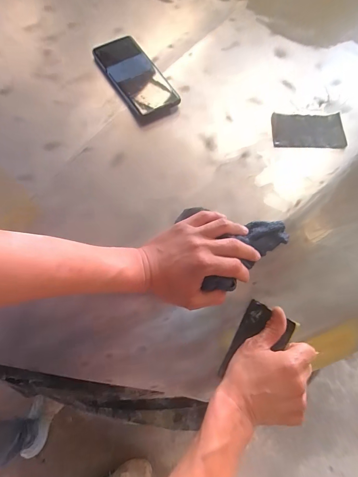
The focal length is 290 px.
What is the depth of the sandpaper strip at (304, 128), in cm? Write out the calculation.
Opposite edges: (271, 131), (344, 131)
Actual span: about 12.2 cm
Span in the image = 344 - 271 = 73 px
Distance = focal length * actual span / span in the image = 290 * 12.2 / 73 = 48.5 cm
